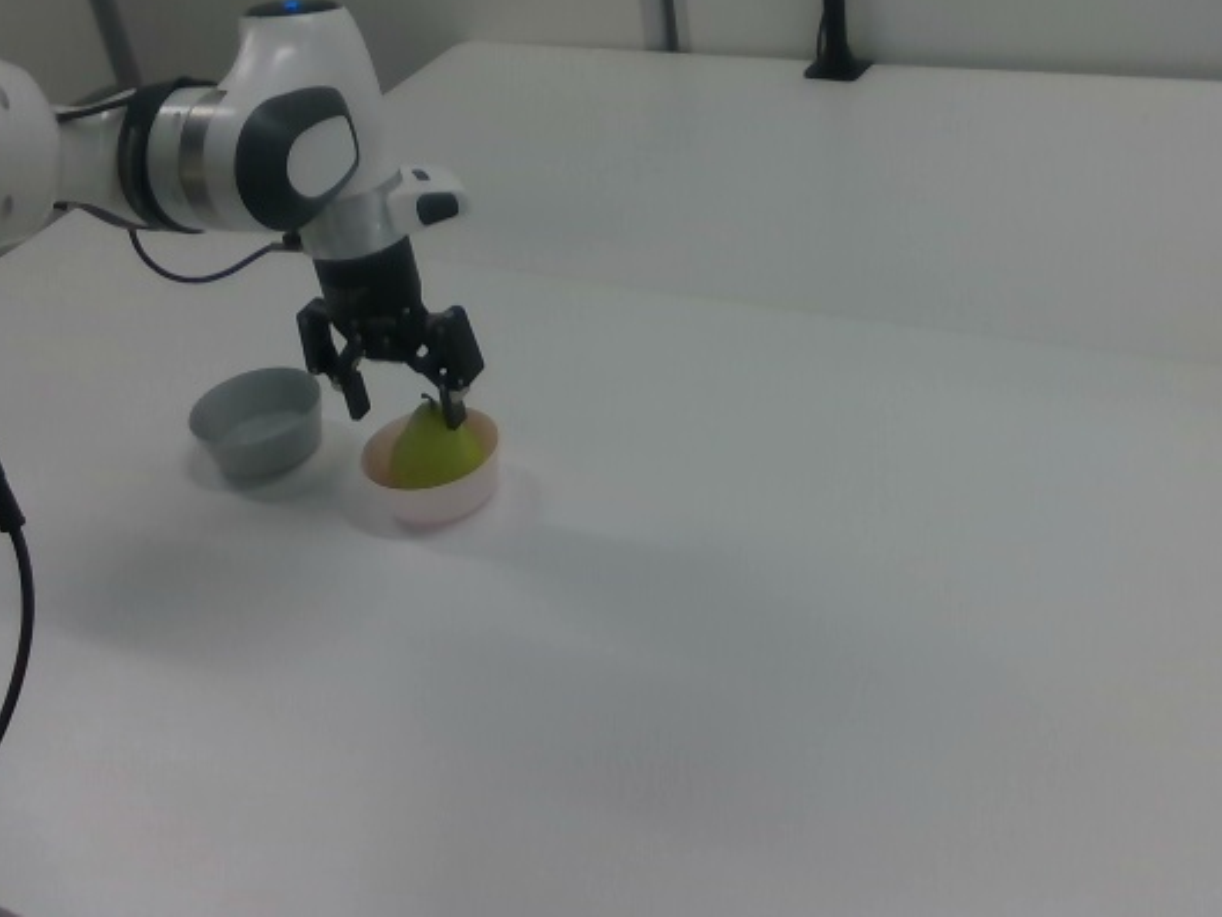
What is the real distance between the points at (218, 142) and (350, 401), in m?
0.309
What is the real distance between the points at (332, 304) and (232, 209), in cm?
16.5
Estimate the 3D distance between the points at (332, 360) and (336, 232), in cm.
16.3
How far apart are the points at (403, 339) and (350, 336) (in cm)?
4.4
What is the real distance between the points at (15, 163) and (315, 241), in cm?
32.9
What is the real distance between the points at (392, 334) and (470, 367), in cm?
6.6
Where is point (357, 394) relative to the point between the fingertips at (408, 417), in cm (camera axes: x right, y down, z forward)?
-4.3, -1.9, 0.6
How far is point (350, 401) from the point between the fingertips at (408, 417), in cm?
4.9
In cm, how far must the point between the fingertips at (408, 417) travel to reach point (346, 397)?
5.4
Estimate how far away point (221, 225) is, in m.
0.942
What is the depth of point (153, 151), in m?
0.924
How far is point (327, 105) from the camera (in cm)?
94.7
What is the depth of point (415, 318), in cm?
108.4
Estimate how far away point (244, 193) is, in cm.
90.6
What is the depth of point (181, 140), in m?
0.916
